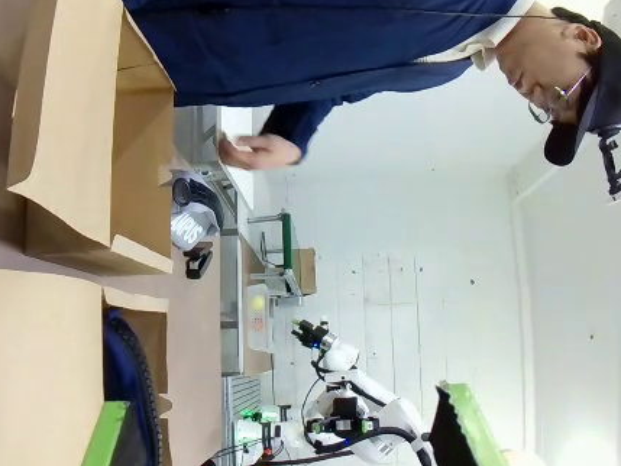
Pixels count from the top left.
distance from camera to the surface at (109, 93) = 43.2 cm
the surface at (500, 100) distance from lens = 307.7 cm
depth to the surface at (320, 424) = 110.3 cm
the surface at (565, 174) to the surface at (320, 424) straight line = 261.4 cm
